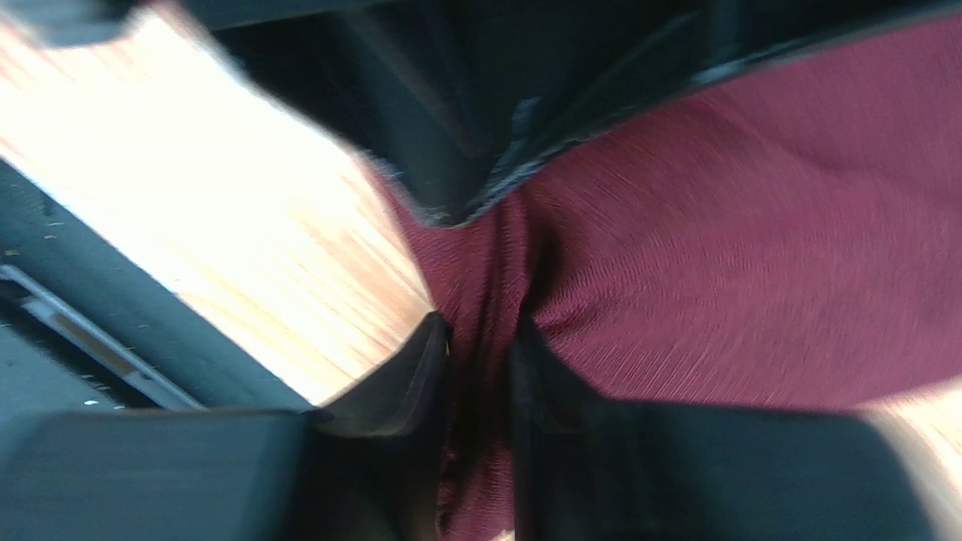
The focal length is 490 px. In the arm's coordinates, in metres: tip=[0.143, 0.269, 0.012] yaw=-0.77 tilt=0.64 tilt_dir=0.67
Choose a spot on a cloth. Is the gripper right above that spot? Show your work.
Cloth: at (723, 252)
Where the gripper would land: (472, 324)
Error right in the picture ≈ 0.077 m
Error up in the picture ≈ 0.021 m
Picture right, in the arm's axes = (cos(yaw), sin(yaw)) = (cos(-0.77), sin(-0.77)) = (0.718, -0.696)
Picture up, in the arm's axes = (-sin(yaw), cos(yaw)) = (0.696, 0.718)
Move = error right · picture right + error up · picture up = 0.077 · (0.718, -0.696) + 0.021 · (0.696, 0.718) = (0.070, -0.039) m
New position = tip + move = (0.143, 0.269) + (0.070, -0.039) = (0.213, 0.230) m
Distance to move = √(0.070² + (-0.039)²) = 0.080 m
Lined up (within 0.02 m)? 0.080 ≥ 0.02, so no
